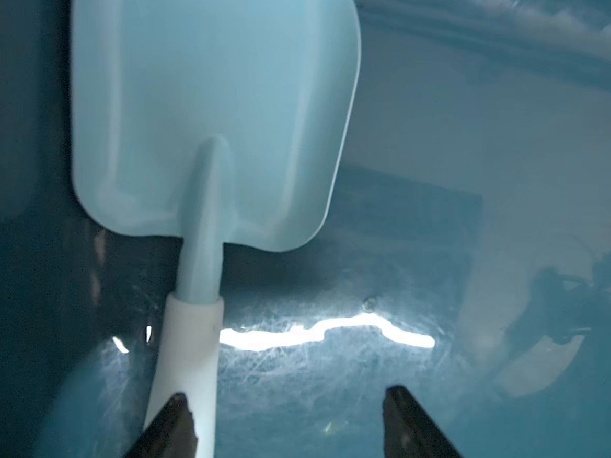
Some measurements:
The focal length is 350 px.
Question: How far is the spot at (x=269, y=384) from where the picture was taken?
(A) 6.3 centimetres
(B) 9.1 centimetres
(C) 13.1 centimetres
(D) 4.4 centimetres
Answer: (C) 13.1 centimetres

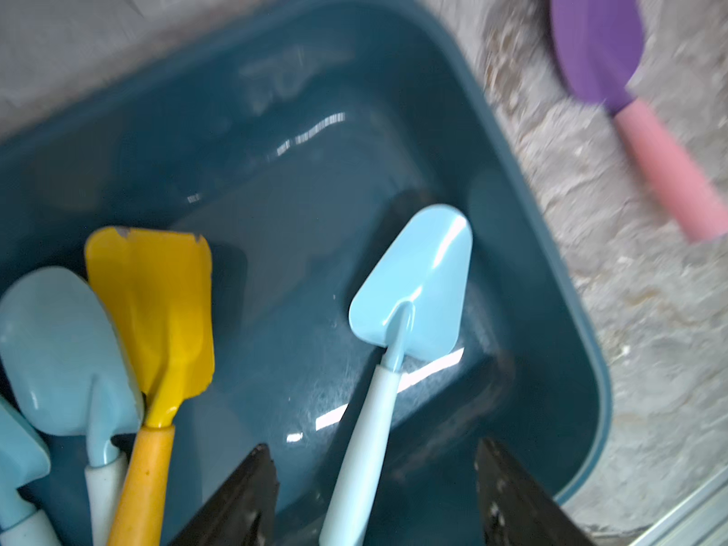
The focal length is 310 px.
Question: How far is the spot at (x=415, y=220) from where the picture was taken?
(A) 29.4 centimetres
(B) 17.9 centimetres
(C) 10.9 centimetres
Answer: (B) 17.9 centimetres

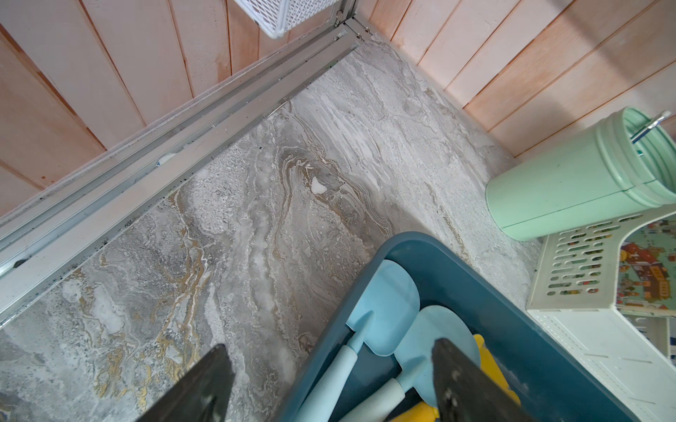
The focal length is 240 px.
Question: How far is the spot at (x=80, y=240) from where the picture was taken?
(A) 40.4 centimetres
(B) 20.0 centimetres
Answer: (B) 20.0 centimetres

